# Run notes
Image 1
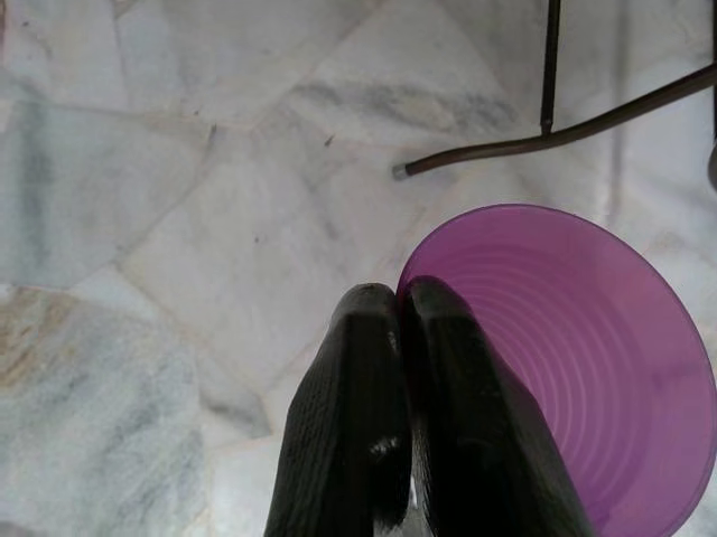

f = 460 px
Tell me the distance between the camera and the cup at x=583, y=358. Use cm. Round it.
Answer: around 13 centimeters
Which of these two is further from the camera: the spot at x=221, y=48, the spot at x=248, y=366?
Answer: the spot at x=221, y=48
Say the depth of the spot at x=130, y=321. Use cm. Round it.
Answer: around 71 centimeters
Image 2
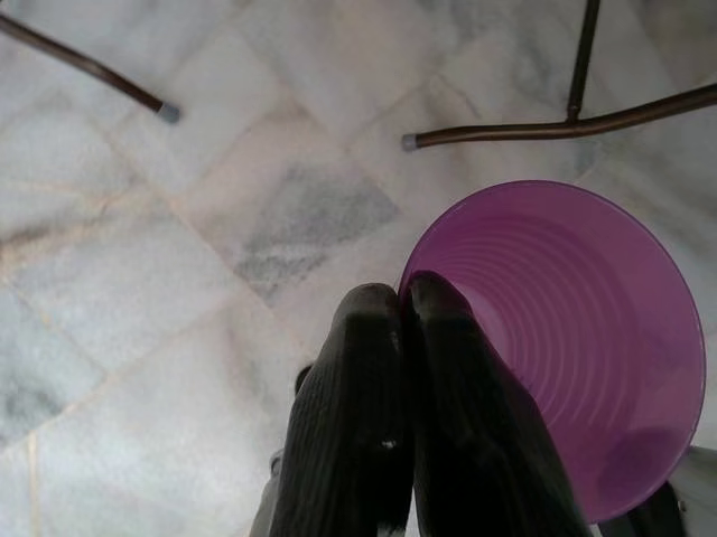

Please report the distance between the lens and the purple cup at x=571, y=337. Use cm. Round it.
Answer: around 14 centimeters
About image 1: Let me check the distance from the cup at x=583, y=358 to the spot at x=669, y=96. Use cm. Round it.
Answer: around 53 centimeters
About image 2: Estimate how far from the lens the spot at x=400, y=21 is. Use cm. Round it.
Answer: around 78 centimeters
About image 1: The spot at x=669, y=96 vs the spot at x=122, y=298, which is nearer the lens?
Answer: the spot at x=669, y=96
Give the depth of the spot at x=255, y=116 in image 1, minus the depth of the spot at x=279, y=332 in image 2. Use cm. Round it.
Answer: 13 centimeters
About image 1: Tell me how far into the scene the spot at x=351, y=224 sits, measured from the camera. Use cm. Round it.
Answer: around 75 centimeters
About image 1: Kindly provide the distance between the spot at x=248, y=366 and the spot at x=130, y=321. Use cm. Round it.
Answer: around 20 centimeters
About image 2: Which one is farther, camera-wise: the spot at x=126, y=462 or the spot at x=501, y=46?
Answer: the spot at x=501, y=46
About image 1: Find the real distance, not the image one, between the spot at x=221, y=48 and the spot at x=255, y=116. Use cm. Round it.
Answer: around 16 centimeters
